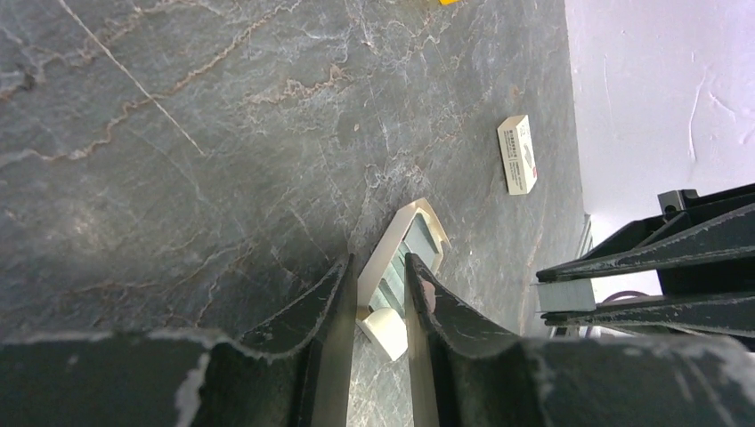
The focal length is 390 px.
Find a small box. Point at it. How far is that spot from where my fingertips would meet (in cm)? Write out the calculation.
Where the fingertips would meet: pixel (378, 262), depth ~ 14.9 cm
Small box: pixel (515, 140), depth ~ 28.2 cm
Ahead = object depth - fingertip depth = 28.2 - 14.9 = 13.3 cm
Right of the fingertips ~ 9.9 cm
Down from the fingertips ~ -7.4 cm
Distance = sqrt(ahead**2 + right**2 + down**2) = sqrt(13.3**2 + 9.9**2 + (-7.4)**2) = 18.2 cm
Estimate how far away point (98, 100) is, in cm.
8.6
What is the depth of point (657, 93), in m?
0.505
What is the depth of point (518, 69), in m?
0.329
